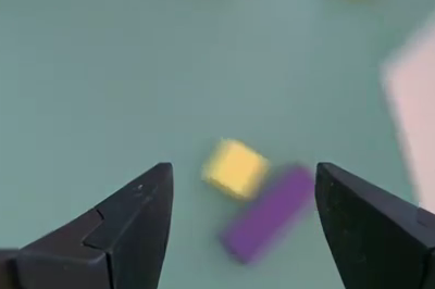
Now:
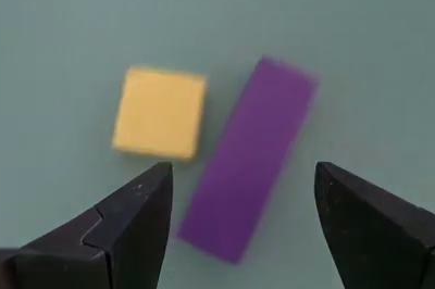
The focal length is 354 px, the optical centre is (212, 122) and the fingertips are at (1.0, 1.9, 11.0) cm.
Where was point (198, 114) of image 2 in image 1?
[254, 174]
